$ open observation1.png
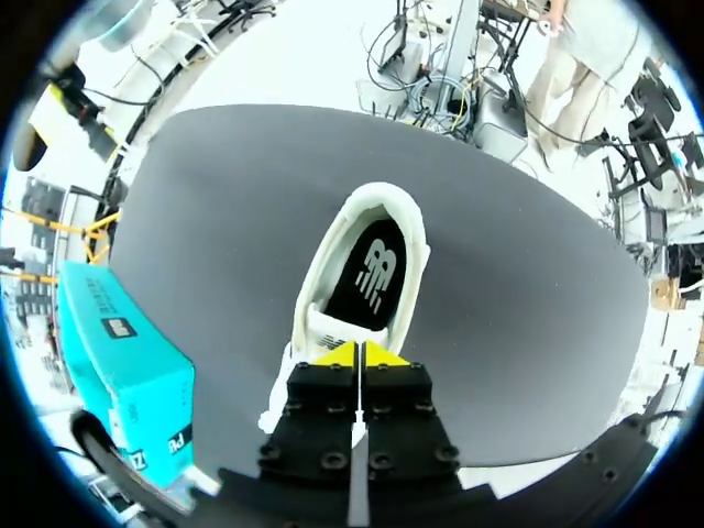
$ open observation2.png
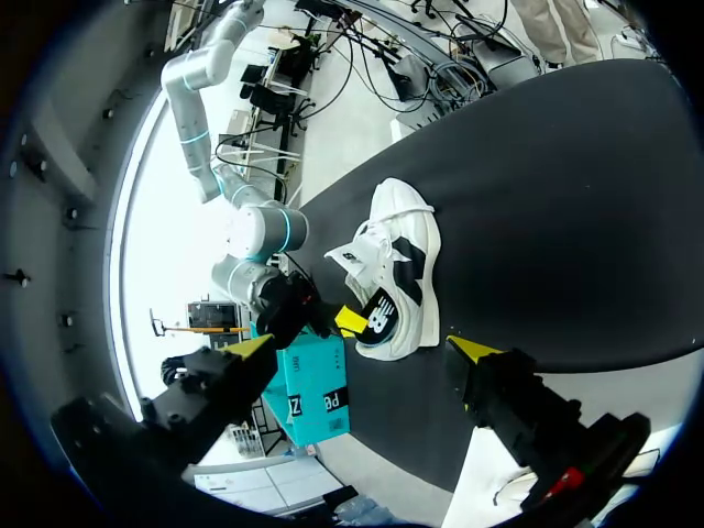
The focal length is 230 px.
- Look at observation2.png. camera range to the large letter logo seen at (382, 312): 305 mm
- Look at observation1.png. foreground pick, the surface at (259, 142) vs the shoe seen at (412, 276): the shoe seen at (412, 276)
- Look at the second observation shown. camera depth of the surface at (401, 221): 335 mm
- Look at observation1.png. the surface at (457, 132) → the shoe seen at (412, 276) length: 1016 mm
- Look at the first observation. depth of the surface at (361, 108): 938 mm
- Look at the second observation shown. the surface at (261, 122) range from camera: 2761 mm
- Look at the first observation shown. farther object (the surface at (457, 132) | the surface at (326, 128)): the surface at (457, 132)
